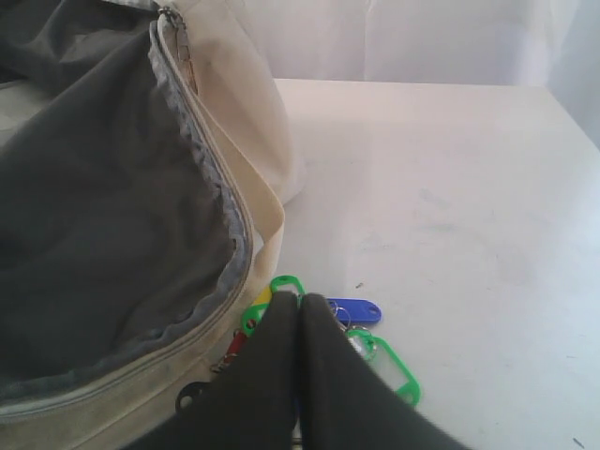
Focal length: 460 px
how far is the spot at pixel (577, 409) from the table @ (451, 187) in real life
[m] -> 0.232 meters
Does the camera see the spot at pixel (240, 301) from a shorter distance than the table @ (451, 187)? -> yep
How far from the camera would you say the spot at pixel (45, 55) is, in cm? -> 37.8 centimeters
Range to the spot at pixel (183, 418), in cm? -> 6.5 centimeters
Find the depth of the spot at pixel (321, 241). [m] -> 0.389 meters
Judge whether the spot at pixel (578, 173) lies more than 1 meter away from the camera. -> nope
